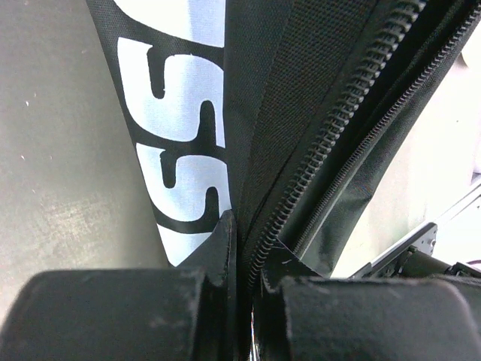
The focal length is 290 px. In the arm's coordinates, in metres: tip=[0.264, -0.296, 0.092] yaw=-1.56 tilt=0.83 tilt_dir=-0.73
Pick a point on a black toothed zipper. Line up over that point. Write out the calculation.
Black toothed zipper: pixel (403, 16)
Going straight down, the gripper lands at: (195, 190)
Error right in the image: about -0.011 m (measured parallel to the ground, though from here the point appears right of the landing spot)
Error up in the image: about 0.077 m
Image right, in the arm's axes = (cos(yaw), sin(yaw)) = (cos(-1.56), sin(-1.56)) = (0.011, -1.000)
Image up, in the arm's axes = (-sin(yaw), cos(yaw)) = (1.000, 0.011)
Move = error right * image right + error up * image up = -0.011 * (0.011, -1.000) + 0.077 * (1.000, 0.011) = (0.077, 0.012) m
Target = tip + move = (0.264, -0.296) + (0.077, 0.012) = (0.341, -0.284) m
Distance to move = sqrt(0.077^2 + 0.012^2) = 0.078 m
Lined up to begin with (within 0.02 m)? 0.078 >= 0.02, so no
